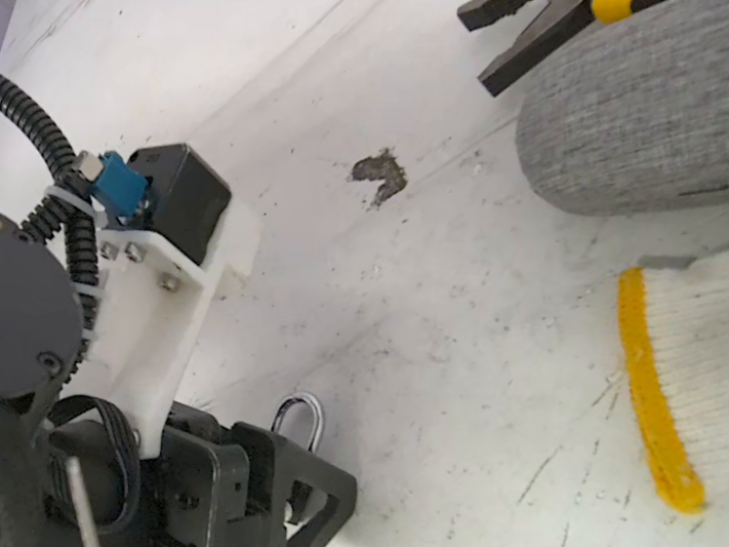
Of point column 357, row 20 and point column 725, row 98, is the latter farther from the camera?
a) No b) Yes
a
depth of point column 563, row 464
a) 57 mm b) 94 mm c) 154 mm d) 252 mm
d
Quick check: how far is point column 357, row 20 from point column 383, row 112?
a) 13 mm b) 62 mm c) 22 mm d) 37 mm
b
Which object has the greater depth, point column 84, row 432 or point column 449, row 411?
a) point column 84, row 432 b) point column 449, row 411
b
